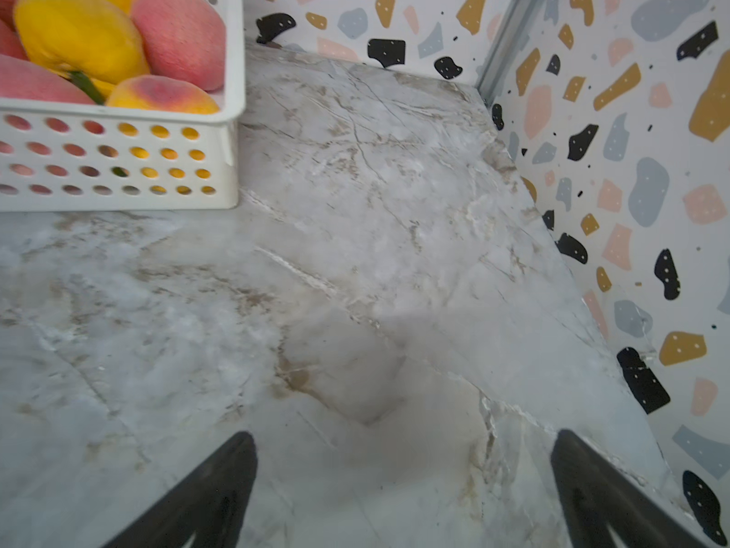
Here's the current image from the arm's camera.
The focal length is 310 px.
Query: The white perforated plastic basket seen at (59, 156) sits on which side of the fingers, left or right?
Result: left
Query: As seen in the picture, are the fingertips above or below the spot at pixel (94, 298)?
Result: below
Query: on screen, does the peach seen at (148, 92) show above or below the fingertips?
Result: above
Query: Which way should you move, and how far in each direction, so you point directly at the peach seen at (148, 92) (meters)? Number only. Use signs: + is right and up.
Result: [-0.160, 0.096]
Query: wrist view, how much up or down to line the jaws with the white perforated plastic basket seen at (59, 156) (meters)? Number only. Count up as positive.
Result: 0.065
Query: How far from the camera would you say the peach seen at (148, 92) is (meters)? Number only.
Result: 0.189
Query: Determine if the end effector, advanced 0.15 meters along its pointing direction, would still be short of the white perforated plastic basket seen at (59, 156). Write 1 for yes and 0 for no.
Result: 0
